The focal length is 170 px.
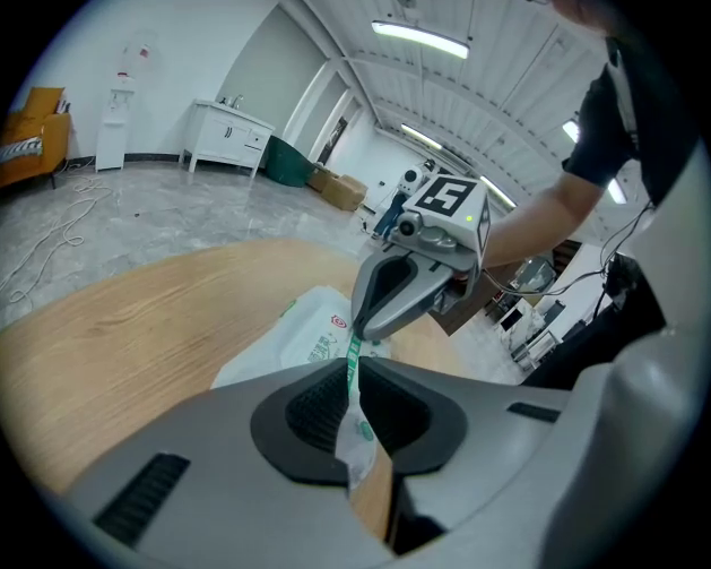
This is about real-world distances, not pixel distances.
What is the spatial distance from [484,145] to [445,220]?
4632 millimetres

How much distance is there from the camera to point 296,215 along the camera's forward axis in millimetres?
1743

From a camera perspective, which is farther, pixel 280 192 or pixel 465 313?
pixel 280 192

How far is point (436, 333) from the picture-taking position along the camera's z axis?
1.169ft

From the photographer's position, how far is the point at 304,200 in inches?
93.81

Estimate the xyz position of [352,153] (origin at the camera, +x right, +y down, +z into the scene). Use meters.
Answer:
(-0.086, -3.953, 4.361)

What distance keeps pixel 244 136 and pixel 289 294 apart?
2.529 m

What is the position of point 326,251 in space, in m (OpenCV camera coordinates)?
(-0.067, -0.075, 0.380)

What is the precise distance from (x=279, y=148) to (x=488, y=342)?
4309 mm

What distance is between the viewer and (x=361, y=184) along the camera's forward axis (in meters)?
3.433

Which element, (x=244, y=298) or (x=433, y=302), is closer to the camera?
(x=433, y=302)

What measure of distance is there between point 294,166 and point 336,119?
83.48 inches

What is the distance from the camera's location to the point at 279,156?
2114 millimetres

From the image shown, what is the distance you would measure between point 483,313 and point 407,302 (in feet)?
14.167

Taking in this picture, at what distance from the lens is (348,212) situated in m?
3.384

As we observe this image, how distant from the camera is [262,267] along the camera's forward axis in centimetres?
23.5

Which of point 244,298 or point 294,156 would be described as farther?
point 294,156

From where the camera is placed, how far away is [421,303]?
149 mm

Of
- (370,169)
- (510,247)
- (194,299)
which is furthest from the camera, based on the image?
(370,169)

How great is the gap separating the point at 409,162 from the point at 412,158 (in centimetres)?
12.7

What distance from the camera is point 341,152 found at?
4.035 meters

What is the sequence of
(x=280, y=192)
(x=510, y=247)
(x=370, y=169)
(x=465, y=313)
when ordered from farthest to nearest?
(x=370, y=169)
(x=280, y=192)
(x=465, y=313)
(x=510, y=247)

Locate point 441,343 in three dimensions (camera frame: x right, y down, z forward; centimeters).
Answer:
(18.4, 12.7, 33.6)
